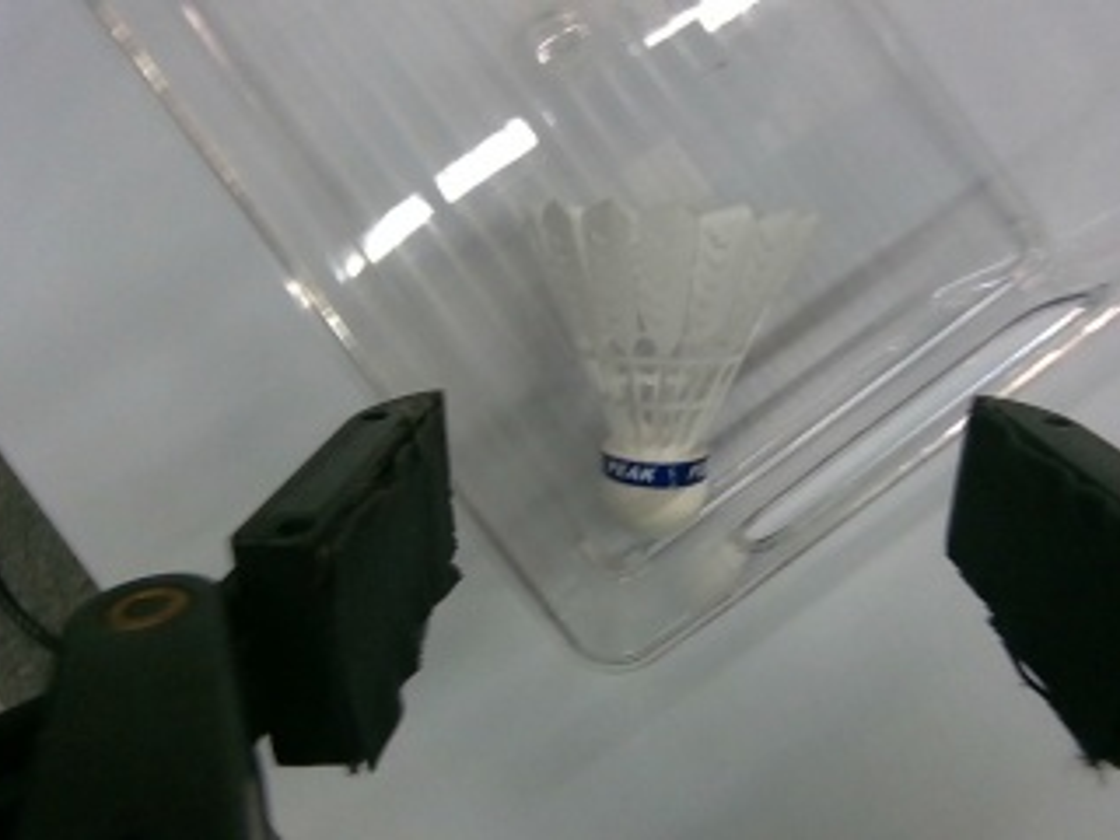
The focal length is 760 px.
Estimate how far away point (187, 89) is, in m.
0.20
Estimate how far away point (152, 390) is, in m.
0.20
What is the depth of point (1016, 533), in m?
0.09
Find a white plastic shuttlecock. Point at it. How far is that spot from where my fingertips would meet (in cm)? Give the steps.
Where the fingertips would meet: pixel (698, 471), depth ≈ 11.4 cm
White plastic shuttlecock: pixel (666, 271), depth ≈ 16.5 cm
Forward = object depth - fingertip depth = 16.5 - 11.4 = 5.1 cm
Right of the fingertips ≈ -0.2 cm
Down from the fingertips ≈ -4.0 cm
Total distance = sqrt(forward^2 + right^2 + down^2) = sqrt(5.1^2 + (-0.2)^2 + (-4.0)^2) = 6.5 cm
